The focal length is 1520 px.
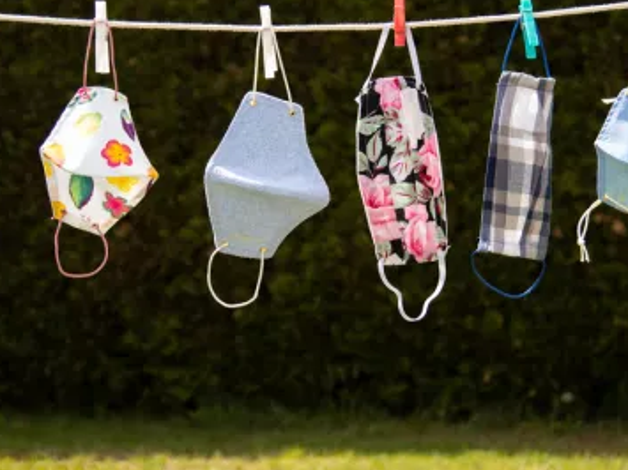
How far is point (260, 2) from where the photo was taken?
18.6 ft

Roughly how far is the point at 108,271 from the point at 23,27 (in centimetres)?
97

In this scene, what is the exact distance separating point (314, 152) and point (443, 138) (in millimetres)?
488

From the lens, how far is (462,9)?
560cm

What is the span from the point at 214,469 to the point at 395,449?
0.67m

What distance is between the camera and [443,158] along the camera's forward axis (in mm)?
5663

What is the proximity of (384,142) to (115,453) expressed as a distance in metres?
2.06

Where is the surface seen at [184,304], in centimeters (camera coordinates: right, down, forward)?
(-50, 27, 589)

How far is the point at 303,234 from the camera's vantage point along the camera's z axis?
579cm

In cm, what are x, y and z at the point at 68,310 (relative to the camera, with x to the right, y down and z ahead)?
(-95, 29, 591)

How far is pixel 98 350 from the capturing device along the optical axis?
234 inches

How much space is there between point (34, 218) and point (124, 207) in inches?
79.2

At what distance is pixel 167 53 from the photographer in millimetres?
5733

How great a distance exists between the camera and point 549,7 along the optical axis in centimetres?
556

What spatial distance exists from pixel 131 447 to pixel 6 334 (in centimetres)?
79

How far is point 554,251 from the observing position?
5691 mm

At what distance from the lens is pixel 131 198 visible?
3.87 meters

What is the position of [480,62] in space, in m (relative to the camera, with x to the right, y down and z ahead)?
(0.62, -0.64, 5.63)
